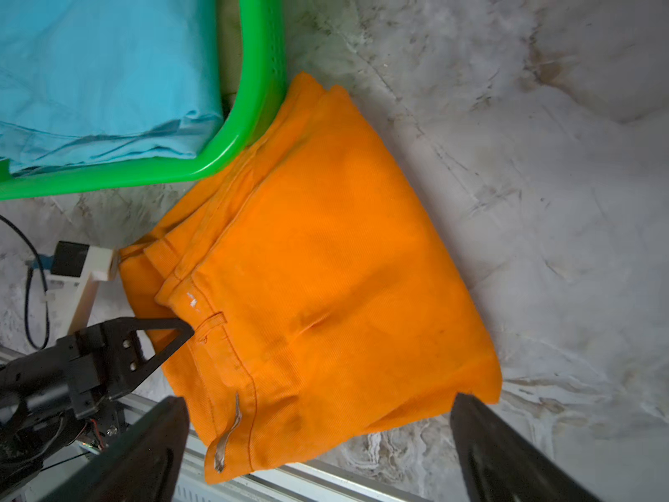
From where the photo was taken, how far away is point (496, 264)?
0.698ft

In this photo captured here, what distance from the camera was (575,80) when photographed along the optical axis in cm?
18.1

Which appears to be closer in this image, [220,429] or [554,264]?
[554,264]

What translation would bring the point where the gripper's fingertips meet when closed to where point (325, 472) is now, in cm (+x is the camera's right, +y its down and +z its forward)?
(-0.6, 16.7, 20.2)

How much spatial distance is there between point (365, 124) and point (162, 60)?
136 millimetres

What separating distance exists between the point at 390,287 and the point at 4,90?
372 mm

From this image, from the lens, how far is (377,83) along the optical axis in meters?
0.218

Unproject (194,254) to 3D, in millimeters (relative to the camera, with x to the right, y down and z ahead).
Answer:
(-137, 3, 269)

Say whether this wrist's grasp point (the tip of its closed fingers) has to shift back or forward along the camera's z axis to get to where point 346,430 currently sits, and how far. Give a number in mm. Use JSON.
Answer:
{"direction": "forward", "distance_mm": 109}

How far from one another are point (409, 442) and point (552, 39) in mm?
303

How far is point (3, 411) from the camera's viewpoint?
0.730 feet

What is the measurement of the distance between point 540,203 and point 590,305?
2.84 inches

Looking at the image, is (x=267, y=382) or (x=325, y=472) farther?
(x=325, y=472)

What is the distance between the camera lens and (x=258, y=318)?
0.831 feet

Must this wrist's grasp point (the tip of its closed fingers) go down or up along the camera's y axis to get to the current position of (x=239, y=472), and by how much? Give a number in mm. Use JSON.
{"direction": "down", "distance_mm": 117}

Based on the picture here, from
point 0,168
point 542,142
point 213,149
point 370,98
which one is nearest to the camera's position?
point 213,149

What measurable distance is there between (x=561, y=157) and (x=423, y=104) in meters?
0.095

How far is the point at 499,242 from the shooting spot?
8.24 inches

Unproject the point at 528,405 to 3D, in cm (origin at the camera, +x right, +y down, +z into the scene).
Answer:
(14.6, 10.9, 22.0)

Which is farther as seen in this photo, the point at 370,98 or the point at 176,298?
the point at 176,298

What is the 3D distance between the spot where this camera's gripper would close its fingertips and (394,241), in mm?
134

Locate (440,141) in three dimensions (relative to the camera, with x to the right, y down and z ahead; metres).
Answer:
(0.078, -0.075, 0.211)

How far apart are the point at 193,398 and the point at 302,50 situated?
336mm

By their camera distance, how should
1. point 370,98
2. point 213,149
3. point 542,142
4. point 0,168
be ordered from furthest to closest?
point 0,168 > point 370,98 > point 542,142 > point 213,149

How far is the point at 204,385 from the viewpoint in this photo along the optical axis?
29.3 cm

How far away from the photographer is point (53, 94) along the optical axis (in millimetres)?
215

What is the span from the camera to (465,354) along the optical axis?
0.642ft
